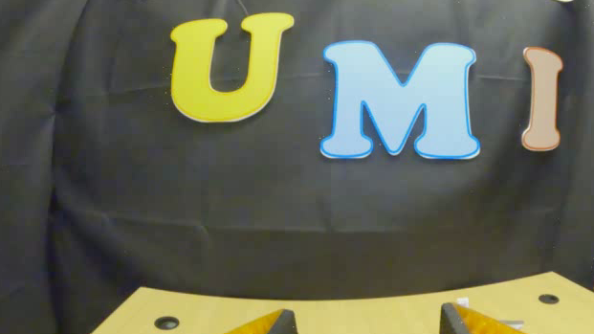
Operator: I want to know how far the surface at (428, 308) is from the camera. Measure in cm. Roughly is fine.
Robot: Approximately 60 cm.
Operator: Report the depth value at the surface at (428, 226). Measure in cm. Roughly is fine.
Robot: It's roughly 65 cm from the lens.
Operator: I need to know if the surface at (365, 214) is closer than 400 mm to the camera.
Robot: No
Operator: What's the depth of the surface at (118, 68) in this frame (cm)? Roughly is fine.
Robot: About 66 cm from the camera.
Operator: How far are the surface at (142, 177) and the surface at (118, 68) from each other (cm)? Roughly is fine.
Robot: My estimate is 32 cm.
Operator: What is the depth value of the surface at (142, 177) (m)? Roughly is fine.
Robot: The camera is 0.68 m from the surface at (142, 177).
